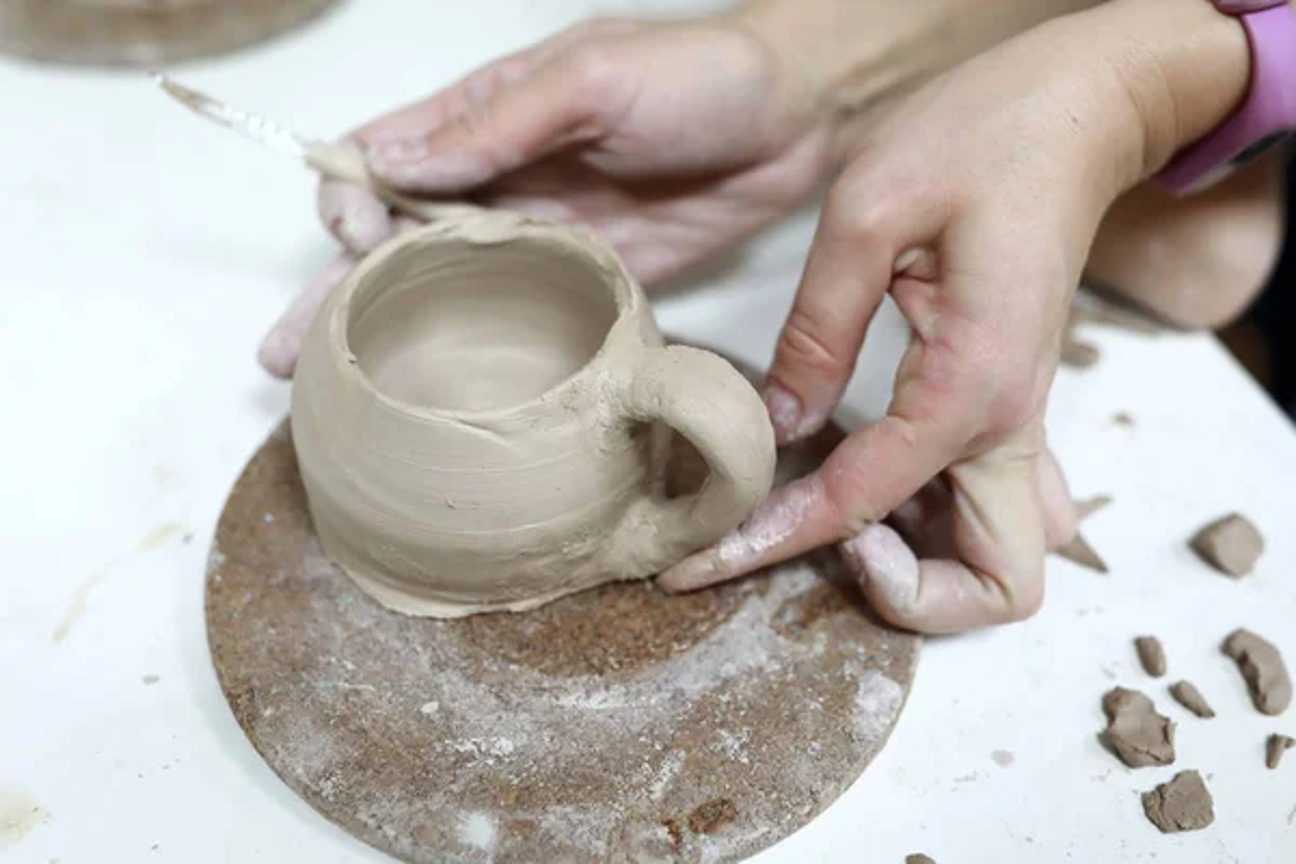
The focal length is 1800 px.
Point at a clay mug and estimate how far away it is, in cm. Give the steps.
Location: (508, 420)
Edges: (297, 389), (772, 463)
Size in the image = sqrt((772 - 297)^2 + (463 - 389)^2) = 481 px
Physical size ≈ 11.8 cm
Depth = focal length * physical size / size in the image = 1800 * 11.8 / 481 = 44.2 cm
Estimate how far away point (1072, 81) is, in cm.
45.3
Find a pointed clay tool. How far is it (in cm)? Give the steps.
Location: (309, 152)
Edges: (154, 78), (478, 212)
Size in the image = sqrt((478 - 154)^2 + (212 - 78)^2) = 351 px
Physical size ≈ 9.7 cm
Depth = focal length * physical size / size in the image = 1800 * 9.7 / 351 = 49.7 cm
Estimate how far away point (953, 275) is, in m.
0.437
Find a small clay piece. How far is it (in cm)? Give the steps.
Location: (1260, 670)
Edges: (1238, 629), (1281, 711)
Size in the image = sqrt((1281 - 1238)^2 + (711 - 629)^2) = 93 px
Physical size ≈ 2.4 cm
Depth = focal length * physical size / size in the image = 1800 * 2.4 / 93 = 46.5 cm
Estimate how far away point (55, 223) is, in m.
0.588
